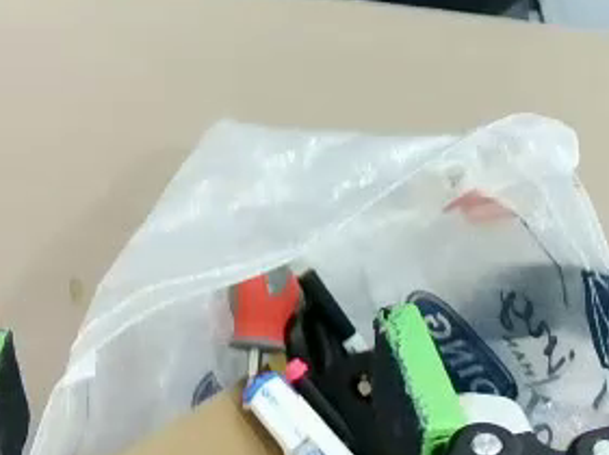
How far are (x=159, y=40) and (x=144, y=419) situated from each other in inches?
8.68

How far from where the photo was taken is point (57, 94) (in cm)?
41.0

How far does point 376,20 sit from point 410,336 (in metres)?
0.423

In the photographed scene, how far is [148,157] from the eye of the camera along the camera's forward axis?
0.423m

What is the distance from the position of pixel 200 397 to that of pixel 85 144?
0.149m

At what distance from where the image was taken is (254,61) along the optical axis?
47.2cm

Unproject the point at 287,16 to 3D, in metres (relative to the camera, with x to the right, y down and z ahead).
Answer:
(-0.010, -0.137, 0.493)

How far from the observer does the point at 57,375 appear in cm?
36.8

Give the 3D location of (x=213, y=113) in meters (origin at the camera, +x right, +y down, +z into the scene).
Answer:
(-0.053, -0.066, 0.450)

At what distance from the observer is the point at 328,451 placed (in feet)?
1.147

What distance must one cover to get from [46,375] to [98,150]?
4.91 inches

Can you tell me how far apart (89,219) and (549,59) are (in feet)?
1.271

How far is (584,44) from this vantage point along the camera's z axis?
619mm

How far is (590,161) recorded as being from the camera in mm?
579

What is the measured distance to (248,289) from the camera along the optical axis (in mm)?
378

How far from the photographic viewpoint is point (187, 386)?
0.380 m

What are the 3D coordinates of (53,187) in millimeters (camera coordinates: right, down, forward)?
(-131, -20, 394)
